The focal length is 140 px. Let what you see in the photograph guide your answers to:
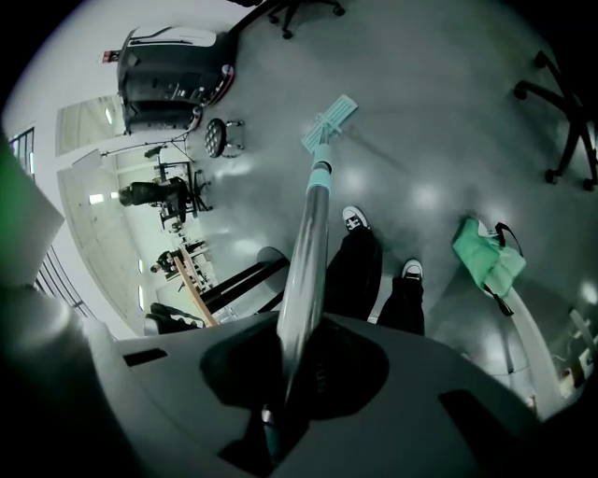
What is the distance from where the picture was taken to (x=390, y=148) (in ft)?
1.74

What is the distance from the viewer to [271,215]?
1.16 meters

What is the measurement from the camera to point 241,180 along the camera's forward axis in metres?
1.26

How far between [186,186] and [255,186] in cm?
129.5

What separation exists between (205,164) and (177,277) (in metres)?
7.03

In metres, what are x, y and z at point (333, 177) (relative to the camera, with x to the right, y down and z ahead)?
(0.194, -0.352, 0.749)

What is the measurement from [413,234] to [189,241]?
470.5cm

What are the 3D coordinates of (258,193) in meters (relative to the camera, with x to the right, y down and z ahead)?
(-0.353, -0.403, 1.170)

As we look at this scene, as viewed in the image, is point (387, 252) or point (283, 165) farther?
point (283, 165)

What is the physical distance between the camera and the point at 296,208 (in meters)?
0.98

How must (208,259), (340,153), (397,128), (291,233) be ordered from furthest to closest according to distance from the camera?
(208,259) > (291,233) > (340,153) > (397,128)

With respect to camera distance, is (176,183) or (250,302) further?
(250,302)

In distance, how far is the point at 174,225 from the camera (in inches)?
201.80

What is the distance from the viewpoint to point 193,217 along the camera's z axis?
270.7 centimetres

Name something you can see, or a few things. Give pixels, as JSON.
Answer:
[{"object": "flat mop", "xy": [307, 233]}]

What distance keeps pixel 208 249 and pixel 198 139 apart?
2.21m

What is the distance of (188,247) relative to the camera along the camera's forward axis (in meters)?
3.16

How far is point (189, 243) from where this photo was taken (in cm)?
338.9
